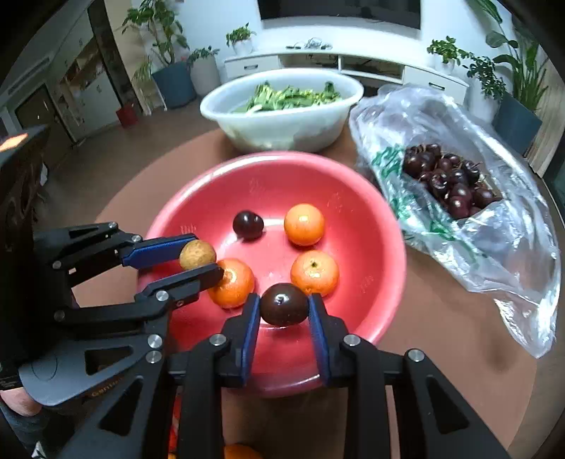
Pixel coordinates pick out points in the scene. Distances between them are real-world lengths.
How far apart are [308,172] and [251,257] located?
0.094 metres

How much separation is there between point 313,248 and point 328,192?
0.051 m

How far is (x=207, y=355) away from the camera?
0.220ft

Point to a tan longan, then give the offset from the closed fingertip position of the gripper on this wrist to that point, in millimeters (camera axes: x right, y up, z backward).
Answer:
[197, 254], offset (-57, 30, -4)

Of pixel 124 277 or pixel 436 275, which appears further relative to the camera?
pixel 124 277

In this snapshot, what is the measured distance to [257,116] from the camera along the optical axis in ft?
0.634

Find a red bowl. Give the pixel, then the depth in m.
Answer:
(374,226), 0.143 m

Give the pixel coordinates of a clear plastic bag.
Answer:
(494, 230)

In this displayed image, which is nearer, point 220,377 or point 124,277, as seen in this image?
point 220,377

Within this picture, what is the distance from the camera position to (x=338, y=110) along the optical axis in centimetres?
20.8

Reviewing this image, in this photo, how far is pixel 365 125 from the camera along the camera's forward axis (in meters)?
0.191

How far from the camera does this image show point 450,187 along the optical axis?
17.2 centimetres

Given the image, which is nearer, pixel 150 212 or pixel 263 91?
pixel 150 212

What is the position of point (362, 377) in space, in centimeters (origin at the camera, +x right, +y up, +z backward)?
(2.5, -4.2, -5.6)

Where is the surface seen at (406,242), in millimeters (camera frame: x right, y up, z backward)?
(112, 2, -174)

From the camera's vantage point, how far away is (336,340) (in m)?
0.079

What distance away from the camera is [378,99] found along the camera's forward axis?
184 millimetres

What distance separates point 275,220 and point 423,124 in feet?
0.652

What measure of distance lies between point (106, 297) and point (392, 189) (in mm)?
332

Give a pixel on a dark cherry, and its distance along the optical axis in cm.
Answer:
[248,225], 19.2 cm

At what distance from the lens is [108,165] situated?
1.472m
